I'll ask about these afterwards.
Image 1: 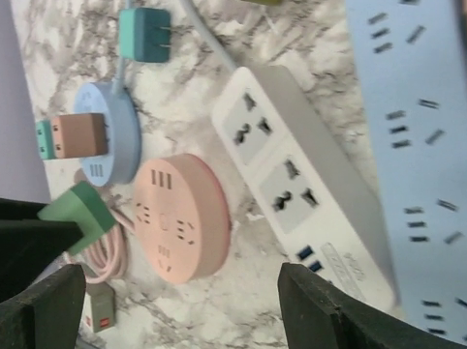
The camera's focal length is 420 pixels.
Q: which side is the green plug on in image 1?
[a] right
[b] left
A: b
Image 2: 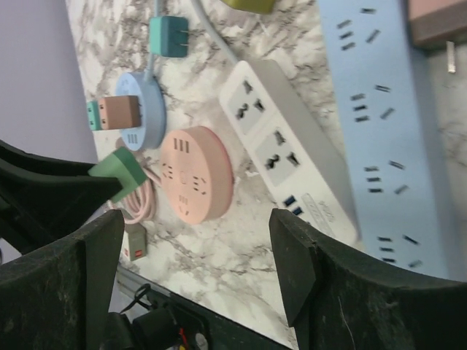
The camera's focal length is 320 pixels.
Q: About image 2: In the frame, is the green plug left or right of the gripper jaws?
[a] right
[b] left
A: b
